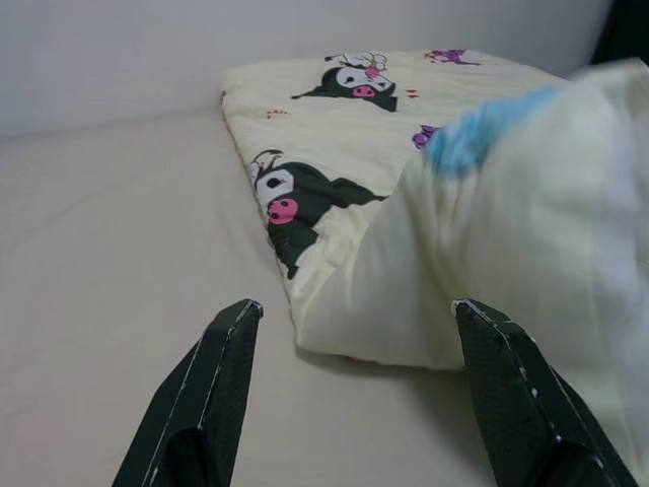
Compared with the surface at column 518, row 467, is the surface at column 316, row 56 farther from the camera?
(A) No (B) Yes
=> B
how far the surface at column 546, row 145 from the surface at column 303, row 396
(A) 216.8 cm (B) 109.1 cm (C) 54.9 cm (D) 27.7 cm
=> D
Of the surface at column 449, row 448 and the surface at column 101, row 135, which lies nearer to the camera?
(A) the surface at column 449, row 448 (B) the surface at column 101, row 135
=> A
Which of these two is further from the camera: the surface at column 553, row 164, the surface at column 303, row 396?
(A) the surface at column 553, row 164 (B) the surface at column 303, row 396
=> B
In this photo, does the surface at column 546, row 145 lie less than 15 cm from the point the shot was taken from?
(A) No (B) Yes
=> A
